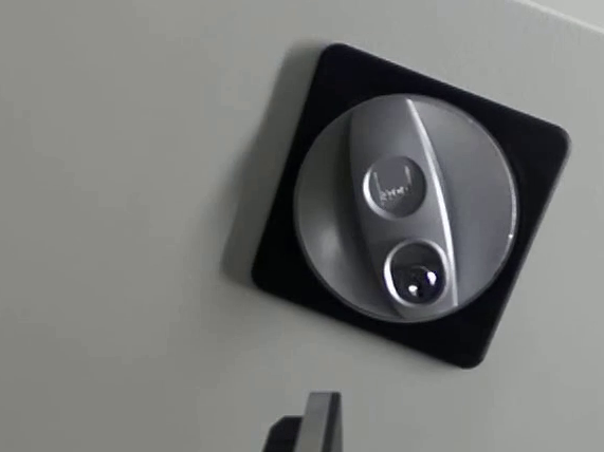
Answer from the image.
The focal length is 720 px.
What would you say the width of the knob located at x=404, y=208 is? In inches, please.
3.3 in.
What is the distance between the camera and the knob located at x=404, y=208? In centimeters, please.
25.8 cm.
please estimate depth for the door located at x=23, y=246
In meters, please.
0.283 m.
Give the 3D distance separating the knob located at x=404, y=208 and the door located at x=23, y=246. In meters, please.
0.151 m.
